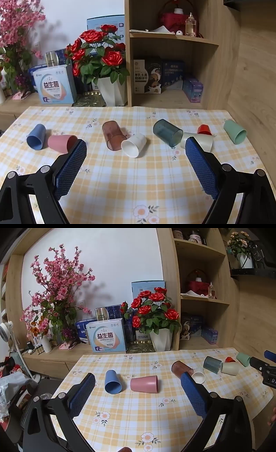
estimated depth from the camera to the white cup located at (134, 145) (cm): 42.0
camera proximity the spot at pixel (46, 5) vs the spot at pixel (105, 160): spot at pixel (105, 160)
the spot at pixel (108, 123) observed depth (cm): 47.7
